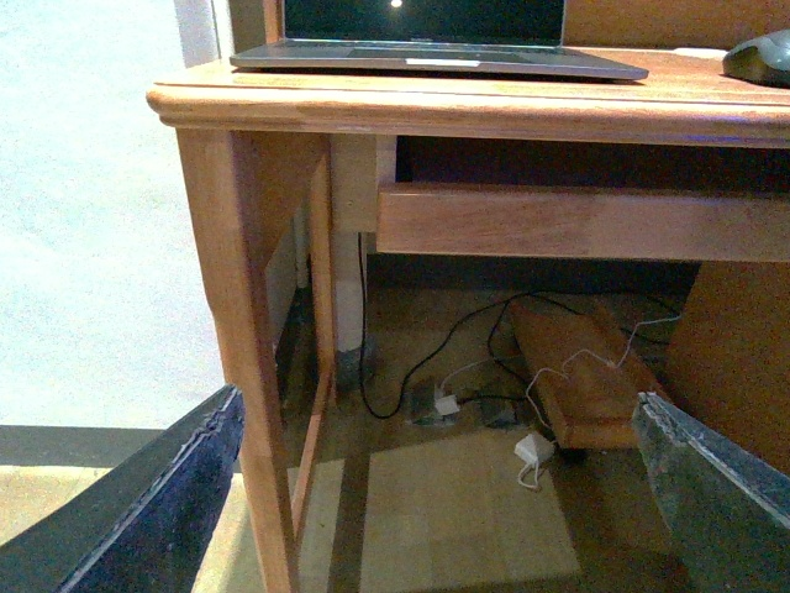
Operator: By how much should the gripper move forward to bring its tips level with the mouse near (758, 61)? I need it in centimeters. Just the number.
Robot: 33.7
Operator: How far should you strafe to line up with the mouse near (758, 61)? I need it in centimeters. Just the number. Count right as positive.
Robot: 26.9
